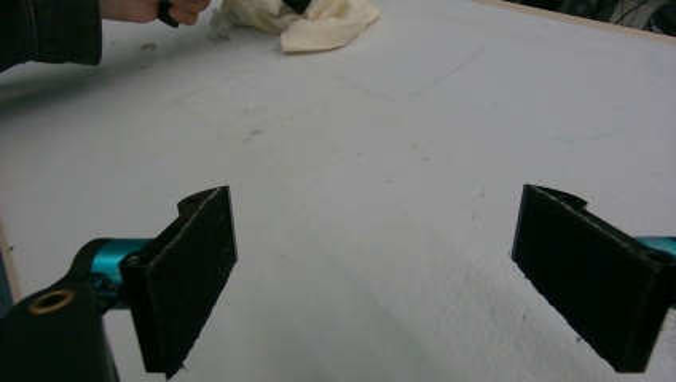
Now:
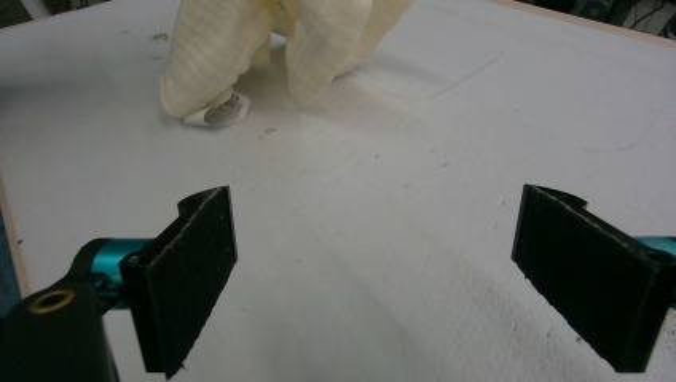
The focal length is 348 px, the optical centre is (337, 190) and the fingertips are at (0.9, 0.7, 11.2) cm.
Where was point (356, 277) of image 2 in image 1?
[338, 270]
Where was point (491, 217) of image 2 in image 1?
[470, 207]
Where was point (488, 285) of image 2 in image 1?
[466, 272]
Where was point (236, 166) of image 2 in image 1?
[223, 167]
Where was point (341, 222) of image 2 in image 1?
[324, 217]
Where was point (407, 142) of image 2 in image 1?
[389, 139]
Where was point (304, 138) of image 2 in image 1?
[288, 138]
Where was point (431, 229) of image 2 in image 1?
[411, 221]
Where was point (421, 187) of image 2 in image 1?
[402, 181]
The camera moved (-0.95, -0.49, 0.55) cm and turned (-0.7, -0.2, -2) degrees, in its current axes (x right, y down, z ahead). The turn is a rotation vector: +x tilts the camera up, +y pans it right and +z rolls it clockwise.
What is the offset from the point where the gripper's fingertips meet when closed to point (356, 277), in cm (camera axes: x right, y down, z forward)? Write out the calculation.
Same point in image 1: (338, 270)
Lens distortion: small
Without the rotation = (338, 270) rotated by (0.7, 0.2, 2) degrees = (336, 266)
Disparity in x = 336 - 356 = -20 px
Pixels from centre = 336 - 337 = -1 px
Depth = (focal length * move right - pixels from centre * move ahead) / disparity = (348 * (-0.95) - (-1) * 0.55) / (-20) = (-330.6 - (-0.55)) / (-20) = -330.05 / (-20) = 16.5 cm
Right of the camera = (x - centre x) * depth / focal length = (356 - 337) * 16.5 / 348 = 0.9 cm
Down from the camera = (y - centre y) * depth / focal length = (277 - 190) * 16.5 / 348 = 4.1 cm
From the fingertips = (right, down, depth) - fingertips = (0.9, 4.1, 16.5) - (0.9, 0.7, 11.2) = (0.0, 3.4, 5.3) cm
Would closing now pinch that exact spot? no
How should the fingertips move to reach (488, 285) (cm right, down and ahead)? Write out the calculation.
Same point in image 1: (466, 272)
Lens distortion: small
Without the rotation = (466, 272) rotated by (0.7, 0.2, 2) degrees = (464, 272)
Disparity in x = 464 - 488 = -24 px
Pixels from centre = 464 - 337 = 127 px
Depth = (focal length * move right - pixels from centre * move ahead) / disparity = (348 * (-0.95) - 127 * 0.55) / (-24) = (-330.6 - 69.85) / (-24) = -400.45 / (-24) = 16.7 cm
Right of the camera = (x - centre x) * depth / focal length = (488 - 337) * 16.7 / 348 = 7.2 cm
Down from the camera = (y - centre y) * depth / focal length = (285 - 190) * 16.7 / 348 = 4.6 cm
From the fingertips = (right, down, depth) - fingertips = (7.2, 4.6, 16.7) - (0.9, 0.7, 11.2) = (6.3, 3.9, 5.5) cm
Would closing now pinch that exact spot? no
